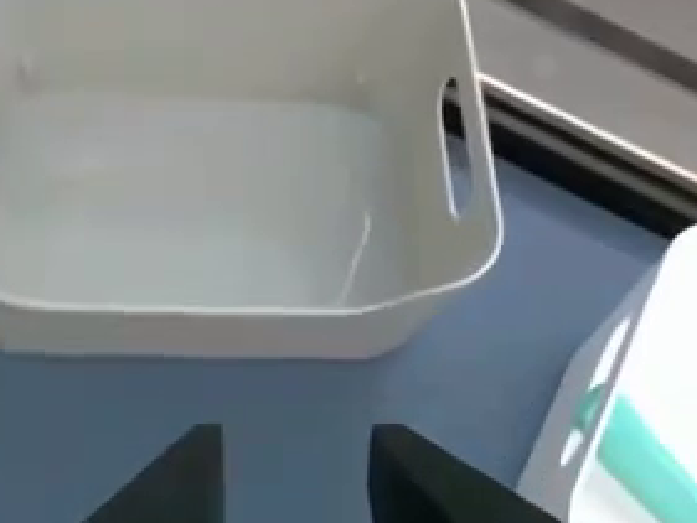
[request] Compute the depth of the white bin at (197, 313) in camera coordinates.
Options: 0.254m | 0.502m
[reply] 0.254m
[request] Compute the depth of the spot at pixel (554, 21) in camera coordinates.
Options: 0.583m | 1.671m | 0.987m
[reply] 1.671m
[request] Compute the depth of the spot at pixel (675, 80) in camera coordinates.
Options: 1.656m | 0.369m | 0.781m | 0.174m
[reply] 1.656m
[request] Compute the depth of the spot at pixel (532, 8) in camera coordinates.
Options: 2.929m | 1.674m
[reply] 1.674m
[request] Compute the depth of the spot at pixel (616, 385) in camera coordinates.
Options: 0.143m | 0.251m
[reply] 0.251m
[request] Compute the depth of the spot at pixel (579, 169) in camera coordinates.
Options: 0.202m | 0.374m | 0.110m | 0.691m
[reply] 0.374m
